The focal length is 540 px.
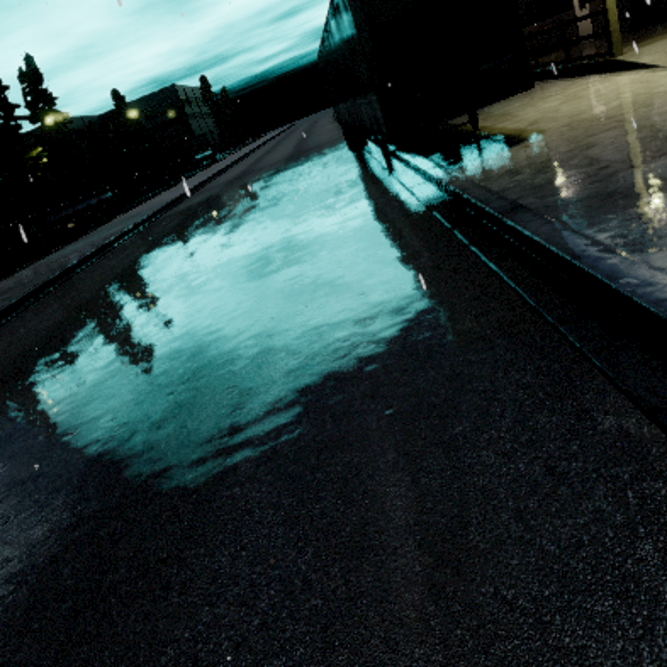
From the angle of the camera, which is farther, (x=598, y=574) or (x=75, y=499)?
(x=75, y=499)

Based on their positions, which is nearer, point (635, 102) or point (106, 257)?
point (635, 102)

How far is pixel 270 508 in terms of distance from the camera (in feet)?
11.2

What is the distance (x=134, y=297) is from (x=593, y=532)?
1005 centimetres

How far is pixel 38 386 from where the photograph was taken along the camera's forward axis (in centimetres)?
768

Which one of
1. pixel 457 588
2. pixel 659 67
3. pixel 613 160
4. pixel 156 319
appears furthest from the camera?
pixel 659 67

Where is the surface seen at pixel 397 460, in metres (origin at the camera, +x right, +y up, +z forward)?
(0.40, -0.79, 3.41)

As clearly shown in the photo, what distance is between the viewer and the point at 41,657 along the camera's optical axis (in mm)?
2960

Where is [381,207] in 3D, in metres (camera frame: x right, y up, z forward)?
(0.89, 2.40, 10.31)

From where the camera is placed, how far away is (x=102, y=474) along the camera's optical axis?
460 cm

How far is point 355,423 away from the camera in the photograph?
13.0 feet

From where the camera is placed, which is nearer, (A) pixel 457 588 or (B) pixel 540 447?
(A) pixel 457 588

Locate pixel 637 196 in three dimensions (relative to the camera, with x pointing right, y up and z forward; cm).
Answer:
(293, 134, 530)

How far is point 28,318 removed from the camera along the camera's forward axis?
13.4m

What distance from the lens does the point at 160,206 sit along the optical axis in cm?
3083

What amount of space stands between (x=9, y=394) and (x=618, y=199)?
27.0 ft

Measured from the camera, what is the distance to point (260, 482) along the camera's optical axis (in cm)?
370

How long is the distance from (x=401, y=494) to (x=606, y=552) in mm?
1085

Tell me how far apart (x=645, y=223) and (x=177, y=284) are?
27.2ft

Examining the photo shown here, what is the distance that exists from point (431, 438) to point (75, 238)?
34.4m

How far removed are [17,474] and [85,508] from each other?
59.8 inches

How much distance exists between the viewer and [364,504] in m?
3.16

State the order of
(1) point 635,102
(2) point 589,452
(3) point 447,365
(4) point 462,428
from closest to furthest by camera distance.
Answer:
(2) point 589,452, (4) point 462,428, (3) point 447,365, (1) point 635,102
